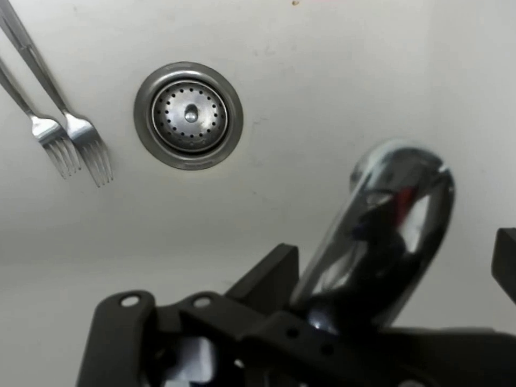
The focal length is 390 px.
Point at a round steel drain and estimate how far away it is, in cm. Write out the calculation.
Position in the image: (189, 109)
Opposite edges: (134, 115), (242, 115)
Span in the image = 242 - 134 = 108 px
Real span ≈ 11.3 cm
Depth = focal length * real span / span in the image = 390 * 11.3 / 108 = 40.8 cm
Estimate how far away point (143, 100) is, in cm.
42.0
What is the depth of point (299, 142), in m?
0.444
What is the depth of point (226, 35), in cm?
41.6
